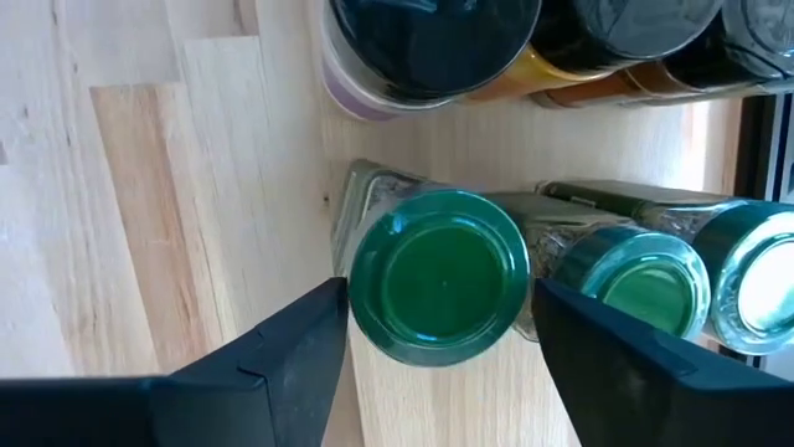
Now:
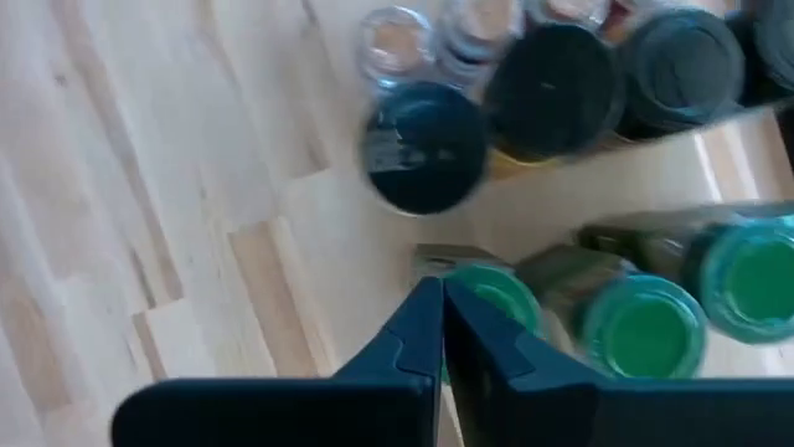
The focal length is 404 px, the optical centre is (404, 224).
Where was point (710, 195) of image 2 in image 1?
[677, 180]
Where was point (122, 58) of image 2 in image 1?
out of view
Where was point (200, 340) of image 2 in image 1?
[28, 227]
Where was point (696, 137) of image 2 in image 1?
[684, 111]
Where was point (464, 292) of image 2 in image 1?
on the gripper
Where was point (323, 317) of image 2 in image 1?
[214, 227]
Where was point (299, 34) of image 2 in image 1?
out of view
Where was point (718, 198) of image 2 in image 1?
[683, 185]
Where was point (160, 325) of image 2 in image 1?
out of view
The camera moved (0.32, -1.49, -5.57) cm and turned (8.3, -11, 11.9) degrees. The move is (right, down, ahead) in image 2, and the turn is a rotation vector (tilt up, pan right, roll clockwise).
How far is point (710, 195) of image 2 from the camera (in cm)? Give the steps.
In image 1: (677, 180)
Lens distortion: small
With the camera's turn undone = (677, 180) rotated by (-8.3, 11, -11.9) degrees = (790, 164)
Parallax in x = 790 - 710 = 80 px
Pixels from centre = 790 - 404 = 386 px
Depth = (focal length * move right - pixels from centre * move ahead) / parallax = (404 * 0.32 - 386 * (-5.57)) / 80 = (129.28 - (-2150.02)) / 80 = 2279.3 / 80 = 28.5 cm
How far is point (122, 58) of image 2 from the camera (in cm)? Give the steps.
In image 1: out of view, so can't triangulate
Estimated depth ≈ 28.3 cm
